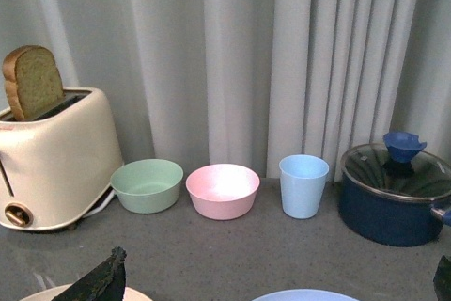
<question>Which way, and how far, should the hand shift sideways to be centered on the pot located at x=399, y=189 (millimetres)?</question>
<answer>Close to 196 mm right.</answer>
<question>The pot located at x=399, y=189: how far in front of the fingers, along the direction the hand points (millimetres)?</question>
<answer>The pot located at x=399, y=189: 354 mm.</answer>
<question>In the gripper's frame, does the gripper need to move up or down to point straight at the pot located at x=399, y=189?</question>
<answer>Move the gripper down.</answer>
